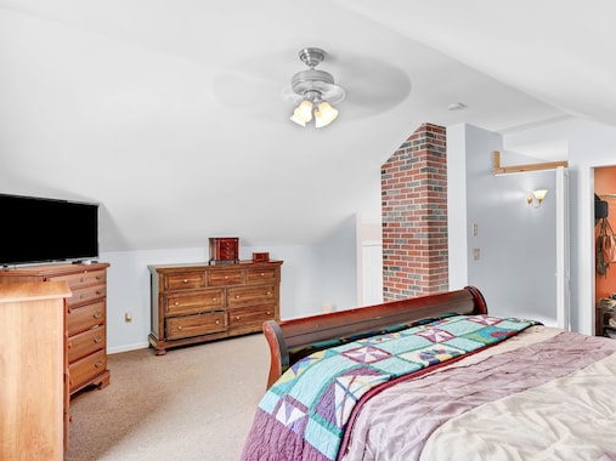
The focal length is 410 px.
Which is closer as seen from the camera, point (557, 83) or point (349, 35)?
point (557, 83)

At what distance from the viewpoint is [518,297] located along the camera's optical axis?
458 centimetres

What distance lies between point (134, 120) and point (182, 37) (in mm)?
909

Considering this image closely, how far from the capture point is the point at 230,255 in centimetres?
478

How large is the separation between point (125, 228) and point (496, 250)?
12.6 ft

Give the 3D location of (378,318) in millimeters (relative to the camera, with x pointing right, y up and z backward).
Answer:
(407, -506, -2336)

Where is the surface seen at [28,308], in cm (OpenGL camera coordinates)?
(-141, -40, -216)

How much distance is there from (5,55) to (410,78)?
2529mm

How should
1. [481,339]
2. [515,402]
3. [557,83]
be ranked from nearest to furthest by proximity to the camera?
[515,402] < [557,83] < [481,339]

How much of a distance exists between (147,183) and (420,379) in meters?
2.95

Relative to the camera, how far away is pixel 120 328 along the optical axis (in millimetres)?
4445

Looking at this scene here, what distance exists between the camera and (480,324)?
234 centimetres

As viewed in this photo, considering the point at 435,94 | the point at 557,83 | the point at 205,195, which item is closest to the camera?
the point at 557,83

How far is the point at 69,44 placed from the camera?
2451mm

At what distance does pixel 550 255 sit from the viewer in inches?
191

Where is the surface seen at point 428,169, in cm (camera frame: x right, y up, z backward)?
(122, 62, -411)

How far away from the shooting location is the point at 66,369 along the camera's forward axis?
2.29 m

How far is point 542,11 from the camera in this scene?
88 cm

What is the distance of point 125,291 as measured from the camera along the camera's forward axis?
4458mm

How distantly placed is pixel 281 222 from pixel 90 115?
2393 mm

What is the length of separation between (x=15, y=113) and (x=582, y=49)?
10.4 ft

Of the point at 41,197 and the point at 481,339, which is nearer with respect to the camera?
the point at 481,339

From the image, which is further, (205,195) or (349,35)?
(205,195)
